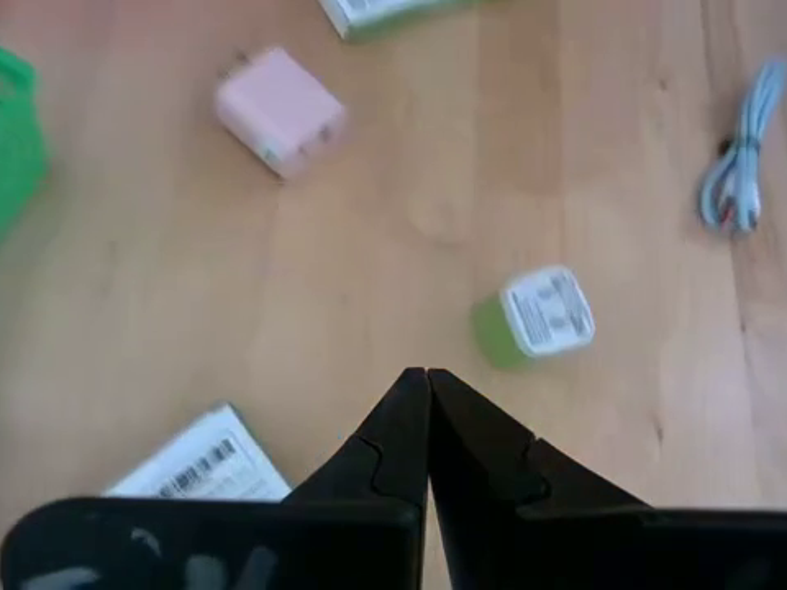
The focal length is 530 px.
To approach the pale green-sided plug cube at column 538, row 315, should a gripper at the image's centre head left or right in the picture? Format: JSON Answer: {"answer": "right"}
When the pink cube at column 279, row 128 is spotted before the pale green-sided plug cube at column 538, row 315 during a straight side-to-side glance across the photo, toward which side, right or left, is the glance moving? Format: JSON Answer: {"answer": "right"}
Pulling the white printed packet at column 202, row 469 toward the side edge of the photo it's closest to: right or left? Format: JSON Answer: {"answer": "left"}
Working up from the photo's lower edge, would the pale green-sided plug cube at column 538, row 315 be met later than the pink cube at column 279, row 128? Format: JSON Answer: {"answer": "no"}
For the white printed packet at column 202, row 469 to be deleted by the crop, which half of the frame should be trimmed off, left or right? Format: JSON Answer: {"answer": "left"}
